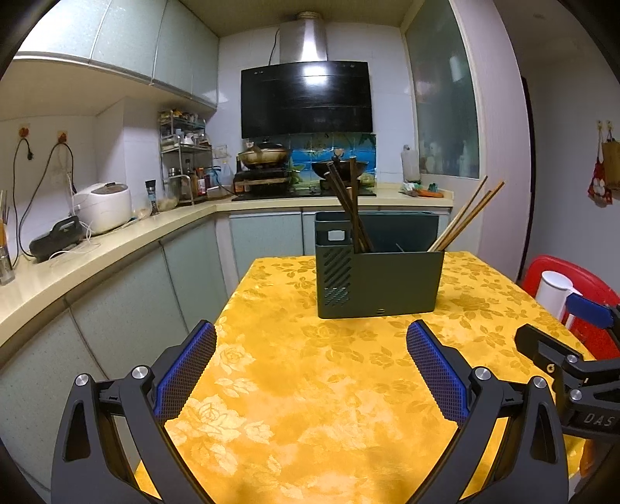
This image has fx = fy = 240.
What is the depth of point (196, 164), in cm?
140.6
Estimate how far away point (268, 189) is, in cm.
126.1
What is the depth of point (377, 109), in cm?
137.0
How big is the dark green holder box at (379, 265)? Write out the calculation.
True size ≈ 17.1 cm
Edges: (378, 211), (381, 315)
Apparent size = √((381 − 378)² + (315 − 211)²) = 104 px
